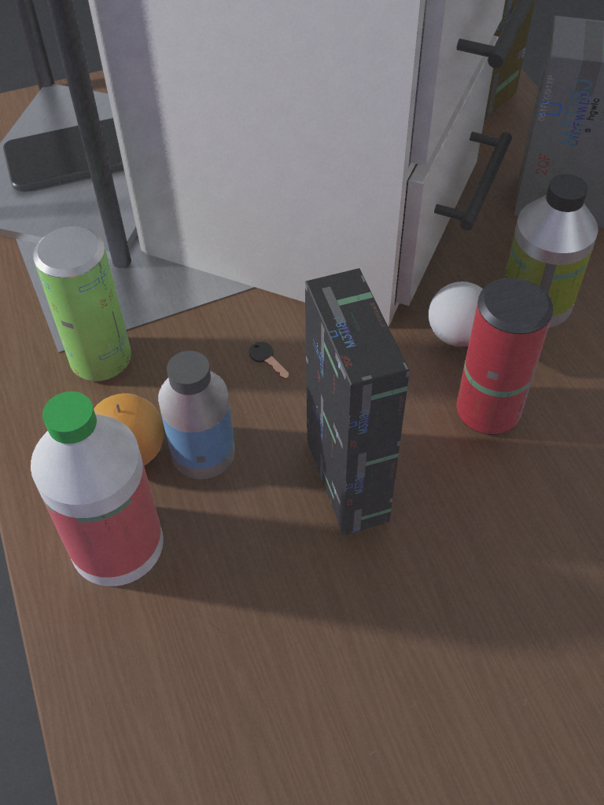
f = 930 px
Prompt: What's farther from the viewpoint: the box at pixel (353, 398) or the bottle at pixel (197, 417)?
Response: the bottle

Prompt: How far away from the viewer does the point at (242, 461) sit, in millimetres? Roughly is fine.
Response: ~740 mm

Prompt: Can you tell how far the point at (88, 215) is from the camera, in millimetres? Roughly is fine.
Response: ~893 mm

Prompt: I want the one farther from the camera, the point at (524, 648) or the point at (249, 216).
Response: the point at (249, 216)

